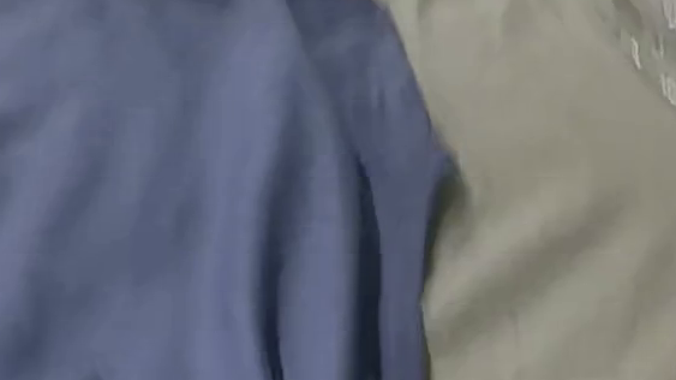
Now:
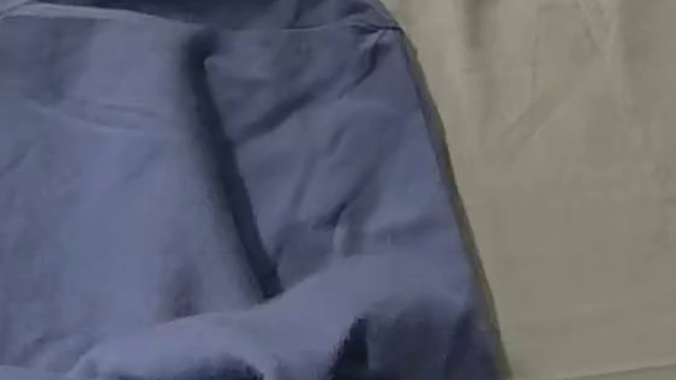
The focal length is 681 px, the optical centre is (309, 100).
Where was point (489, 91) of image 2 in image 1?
[428, 33]
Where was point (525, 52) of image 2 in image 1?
[449, 23]
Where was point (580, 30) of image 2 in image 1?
[480, 19]
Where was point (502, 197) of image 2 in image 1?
[432, 67]
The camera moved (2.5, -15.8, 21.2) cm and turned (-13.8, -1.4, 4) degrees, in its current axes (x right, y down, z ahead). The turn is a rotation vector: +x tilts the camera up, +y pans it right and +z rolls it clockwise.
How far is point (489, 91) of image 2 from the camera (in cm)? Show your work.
Match in image 1: (428, 33)
Lens distortion: small
Corrected for the turn = (428, 33) rotated by (13.8, 1.4, -4) degrees = (441, -150)
Parallax in y = -150 - 91 = -241 px
Pixels from centre = -150 - 100 = -250 px
Depth = (focal length × move down - pixels from centre × move ahead) / parallax = (681 × (-15.8) - (-250) × 21.2) / (-241) = (-10759.8 - (-5300)) / (-241) = -5459.8 / (-241) = 22.7 cm
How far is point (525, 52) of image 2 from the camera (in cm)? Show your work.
Match in image 1: (449, 23)
Lens distortion: small
Corrected for the turn = (449, 23) rotated by (13.8, 1.4, -4) degrees = (464, -163)
Parallax in y = -163 - 52 = -215 px
Pixels from centre = -163 - 100 = -263 px
Depth = (focal length × move down - pixels from centre × move ahead) / parallax = (681 × (-15.8) - (-263) × 21.2) / (-215) = (-10759.8 - (-5575.6)) / (-215) = -5184.2 / (-215) = 24.1 cm
